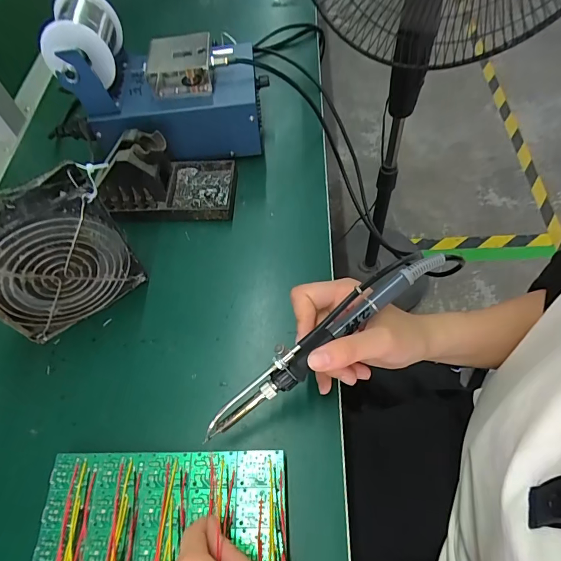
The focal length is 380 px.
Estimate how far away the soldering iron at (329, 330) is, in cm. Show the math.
Edges: (205, 435), (456, 256)
Actual span parallel to the image plane ≈ 21.6 cm
Span in the image = √((456 - 205)² + (435 - 256)²) = 308 px
Depth = focal length × actual span / span in the image = 380 × 21.6 / 308 = 26.6 cm
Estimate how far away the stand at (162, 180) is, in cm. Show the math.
Edges: (102, 172), (236, 187)
Actual span parallel to the image plane ≈ 14.1 cm
Span in the image = √((236 - 102)² + (187 - 172)²) = 135 px
Depth = focal length × actual span / span in the image = 380 × 14.1 / 135 = 39.7 cm
